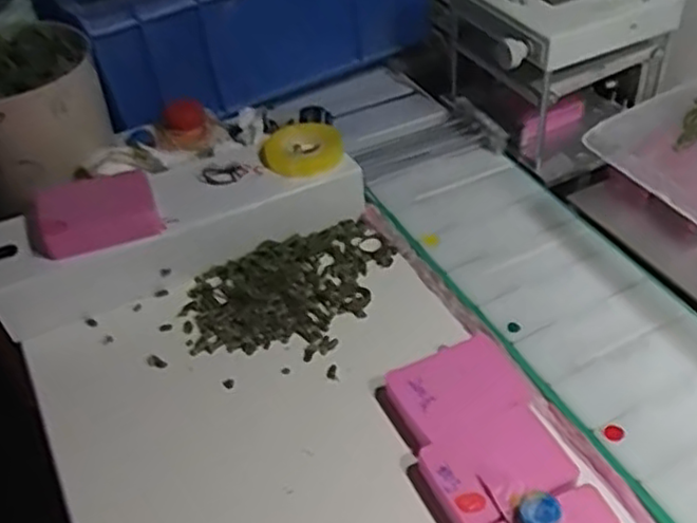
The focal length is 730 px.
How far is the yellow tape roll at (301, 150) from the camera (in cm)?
53.0
